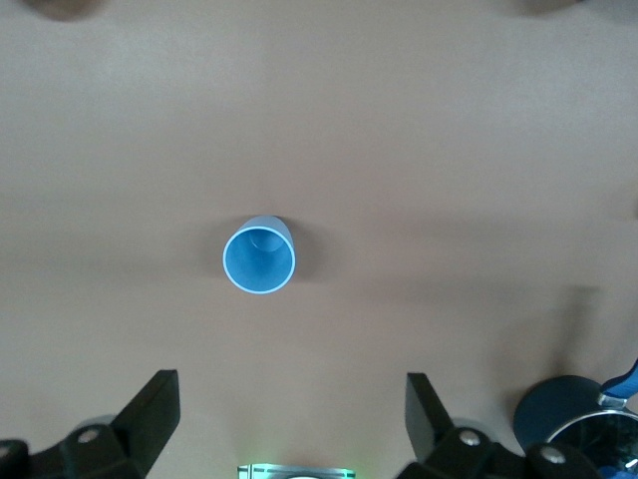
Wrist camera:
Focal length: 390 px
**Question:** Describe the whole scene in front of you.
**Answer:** A light-coloured surface fills most of the view, with a light blue cup near the middle. Your two black gripper fingers reach in from the bottom corners, and a dark pot with a blue handle is partly visible at the lower right. A shiny, greenish-edged object is cut off at the bottom edge between your fingers.

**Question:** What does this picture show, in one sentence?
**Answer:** Your wrist view shows a blue cup on a pale surface, with your black gripper fingers at the bottom and part of a dark pot at the lower right.

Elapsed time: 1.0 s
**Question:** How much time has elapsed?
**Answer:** 1.0 s

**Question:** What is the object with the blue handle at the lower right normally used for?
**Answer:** Cooking food

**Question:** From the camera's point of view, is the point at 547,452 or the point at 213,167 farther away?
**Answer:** point at 213,167

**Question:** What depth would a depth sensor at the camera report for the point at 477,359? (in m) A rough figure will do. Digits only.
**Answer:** 0.58

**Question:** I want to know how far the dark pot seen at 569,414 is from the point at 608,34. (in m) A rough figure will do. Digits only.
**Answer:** 0.49

